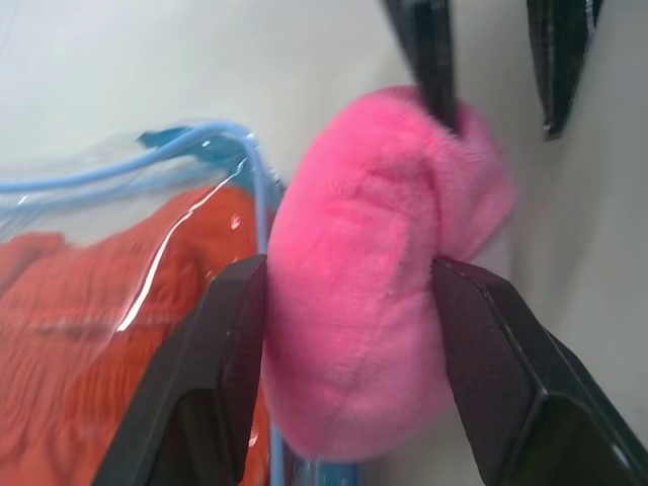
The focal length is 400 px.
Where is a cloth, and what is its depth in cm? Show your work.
Position in the image: (390, 192)
Edges: (315, 456), (426, 112)
Span in the image = sqrt((426 - 315)^2 + (456 - 112)^2) = 361 px
Real span ≈ 8.1 cm
Distance from the camera = focal length * real span / span in the image = 400 * 8.1 / 361 = 9.0 cm
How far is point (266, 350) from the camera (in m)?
0.093
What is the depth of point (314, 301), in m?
0.086
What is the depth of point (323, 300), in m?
0.086
